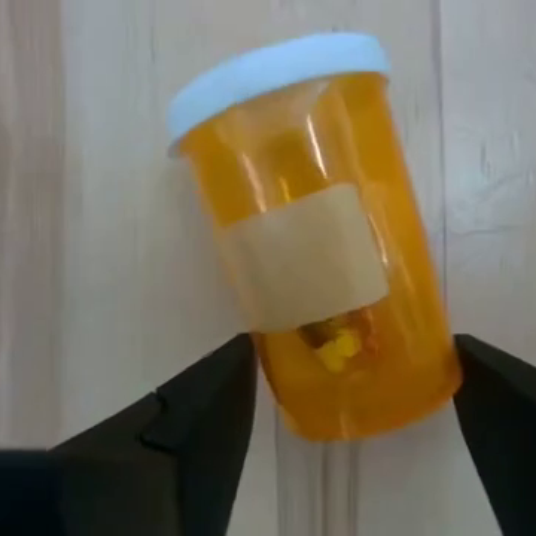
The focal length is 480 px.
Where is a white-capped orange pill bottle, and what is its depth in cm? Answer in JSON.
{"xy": [283, 134], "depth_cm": 8.2}
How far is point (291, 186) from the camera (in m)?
0.08
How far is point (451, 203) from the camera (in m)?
0.12
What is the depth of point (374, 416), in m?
0.09
